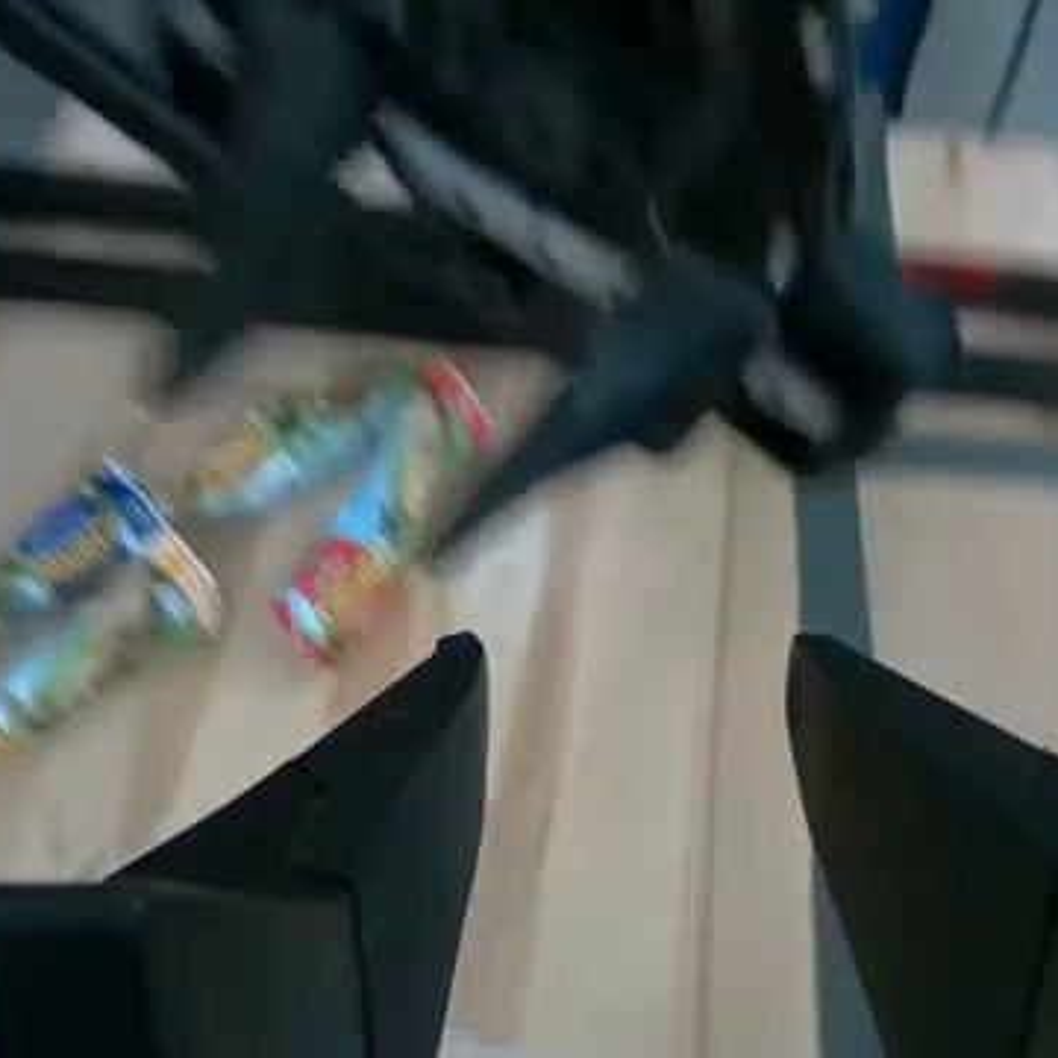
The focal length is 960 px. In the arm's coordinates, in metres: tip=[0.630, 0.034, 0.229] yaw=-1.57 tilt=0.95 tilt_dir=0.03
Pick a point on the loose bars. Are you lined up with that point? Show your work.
Loose bars: pixel (77, 630)
Where the gripper would land if lowered straight down: (631, 995)
Offset right in the picture ≈ -0.191 m
Offset up in the picture ≈ 0.111 m
Picture right, in the arm's axes = (cos(yaw), sin(yaw)) = (cos(-1.57), sin(-1.57)) = (0.001, -1.000)
Picture up, in the arm's axes = (-sin(yaw), cos(yaw)) = (1.000, 0.001)
Move = offset right × picture right + offset up × picture up = -0.191 × (0.001, -1.000) + 0.111 × (1.000, 0.001) = (0.111, 0.191) m
Target = tip + move = (0.630, 0.034) + (0.111, 0.191) = (0.741, 0.225) m
Length of the move = √(0.111² + 0.191²) = 0.221 m
Lined up (within 0.02 m)? 0.221 ≥ 0.02, so no
